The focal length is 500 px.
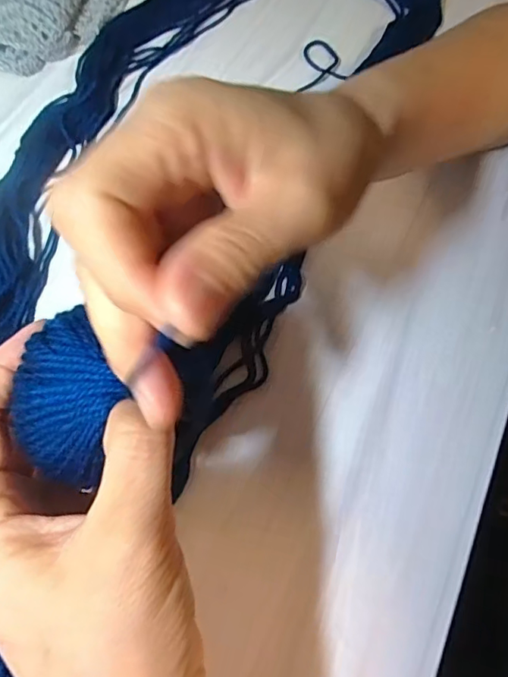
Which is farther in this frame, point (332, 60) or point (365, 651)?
point (332, 60)

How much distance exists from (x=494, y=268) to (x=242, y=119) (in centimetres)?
22.3

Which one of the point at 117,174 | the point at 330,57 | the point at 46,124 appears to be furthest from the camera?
the point at 330,57

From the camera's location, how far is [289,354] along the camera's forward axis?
26.8cm

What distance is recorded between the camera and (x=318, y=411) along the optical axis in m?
0.258

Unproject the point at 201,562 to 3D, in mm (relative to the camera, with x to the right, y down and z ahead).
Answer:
(-22, 98, 232)

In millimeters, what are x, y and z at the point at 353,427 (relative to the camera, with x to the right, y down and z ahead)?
(52, 44, 255)

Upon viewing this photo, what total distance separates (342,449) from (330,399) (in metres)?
0.026

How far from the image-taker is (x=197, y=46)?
0.364 m

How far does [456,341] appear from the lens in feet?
0.891

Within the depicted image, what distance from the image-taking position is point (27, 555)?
144mm

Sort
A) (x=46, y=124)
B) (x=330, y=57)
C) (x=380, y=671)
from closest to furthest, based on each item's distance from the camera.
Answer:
(x=380, y=671) < (x=46, y=124) < (x=330, y=57)

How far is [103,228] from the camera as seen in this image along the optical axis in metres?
0.111

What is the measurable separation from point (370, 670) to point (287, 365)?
0.453ft

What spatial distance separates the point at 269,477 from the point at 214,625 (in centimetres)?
6.4

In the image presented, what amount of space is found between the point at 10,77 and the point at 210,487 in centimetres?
31.5

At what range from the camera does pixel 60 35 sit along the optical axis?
0.345 metres

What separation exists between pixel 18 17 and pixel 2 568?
352 millimetres

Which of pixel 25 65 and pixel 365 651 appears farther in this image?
pixel 25 65

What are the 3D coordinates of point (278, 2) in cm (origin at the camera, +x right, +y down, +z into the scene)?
(2.1, -27.2, 38.1)

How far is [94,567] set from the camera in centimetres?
13.4

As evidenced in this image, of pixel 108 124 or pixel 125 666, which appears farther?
pixel 108 124

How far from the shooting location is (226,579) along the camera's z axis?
0.758ft
